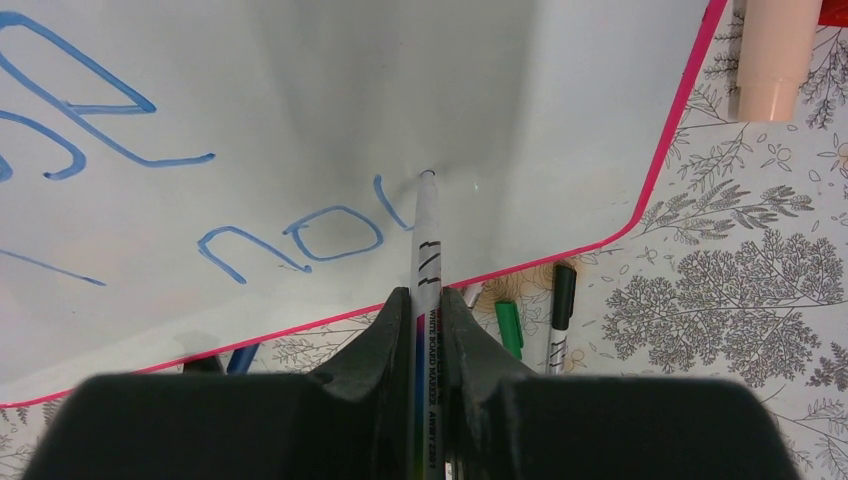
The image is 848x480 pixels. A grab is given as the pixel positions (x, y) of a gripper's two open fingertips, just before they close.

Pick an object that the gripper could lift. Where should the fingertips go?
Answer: [[505, 288], [512, 343]]

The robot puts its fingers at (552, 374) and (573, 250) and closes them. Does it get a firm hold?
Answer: No

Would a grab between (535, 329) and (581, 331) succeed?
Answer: Yes

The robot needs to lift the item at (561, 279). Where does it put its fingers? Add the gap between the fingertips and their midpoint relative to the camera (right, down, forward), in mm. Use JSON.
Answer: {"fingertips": [[538, 318], [584, 316]], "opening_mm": 30, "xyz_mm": [87, 48, 283]}

